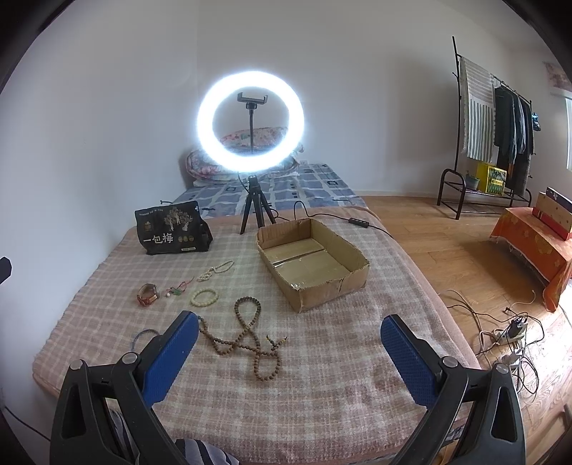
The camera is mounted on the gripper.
More than 60 in between the camera and point (148, 163)? nope
Distance from the tripod seen at (251, 119) to point (196, 269)? [inches] 16.1
Point (182, 79) is it farther from camera than the tripod seen at (251, 119)? yep
Depth-wise, the open cardboard box seen at (311, 259) or point (449, 116): which comes first? open cardboard box seen at (311, 259)
Which one is more in the foreground, point (196, 269) or point (267, 145)? point (196, 269)
Which sits in front relative to the camera, point (314, 383) or point (208, 93)? point (314, 383)
